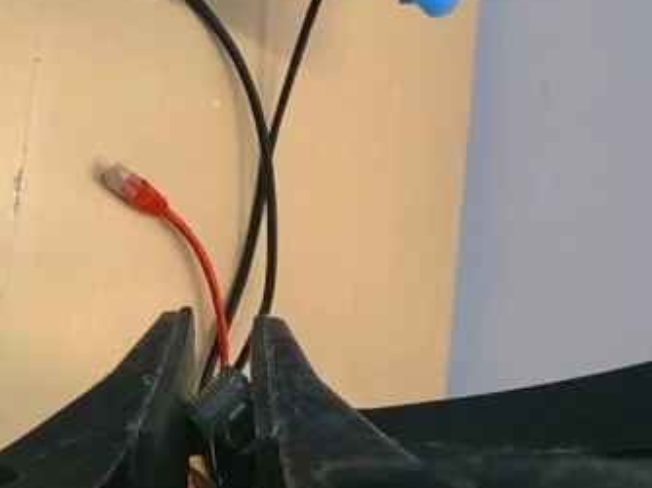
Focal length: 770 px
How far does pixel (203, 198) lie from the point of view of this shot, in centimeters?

Approximately 45.7cm.

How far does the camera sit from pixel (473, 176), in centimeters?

Approximately 87.6cm.

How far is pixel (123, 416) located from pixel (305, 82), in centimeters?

Approximately 48.2cm.

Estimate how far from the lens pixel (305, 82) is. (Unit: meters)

Approximately 0.552m.

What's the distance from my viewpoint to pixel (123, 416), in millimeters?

Approximately 91mm.

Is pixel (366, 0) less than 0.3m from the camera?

No.

